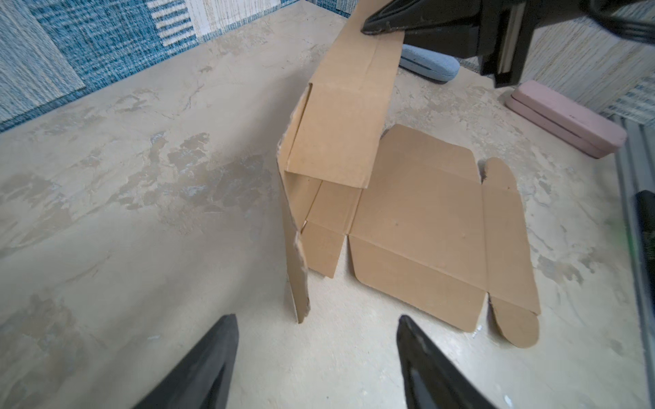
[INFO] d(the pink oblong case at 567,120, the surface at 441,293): 375 mm
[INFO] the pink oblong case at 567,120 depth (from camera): 369 mm
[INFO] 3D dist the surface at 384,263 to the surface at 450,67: 381 mm
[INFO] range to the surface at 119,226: 236 mm
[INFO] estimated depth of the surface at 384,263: 241 mm
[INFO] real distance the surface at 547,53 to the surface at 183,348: 724 mm
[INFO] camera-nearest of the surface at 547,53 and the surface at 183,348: the surface at 183,348
